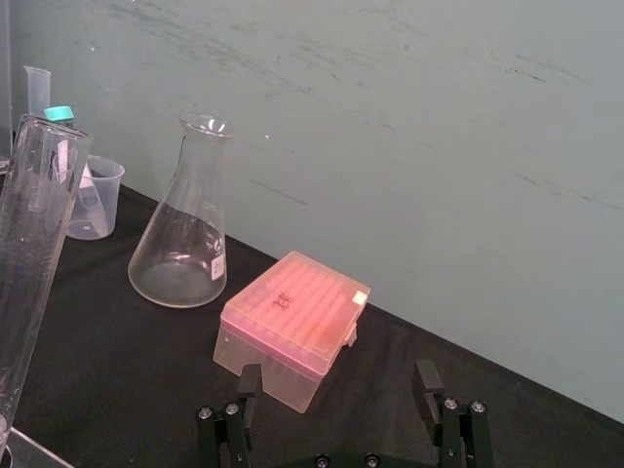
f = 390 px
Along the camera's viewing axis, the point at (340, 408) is 29.4 centimeters out.
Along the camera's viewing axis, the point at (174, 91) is 72.5 centimeters out.
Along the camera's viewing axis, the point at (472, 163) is 59.1 centimeters out.
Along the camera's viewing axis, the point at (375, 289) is 71.6 centimeters out.
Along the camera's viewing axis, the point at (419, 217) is 64.6 centimeters out.
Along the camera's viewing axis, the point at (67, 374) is 24.7 centimeters out.
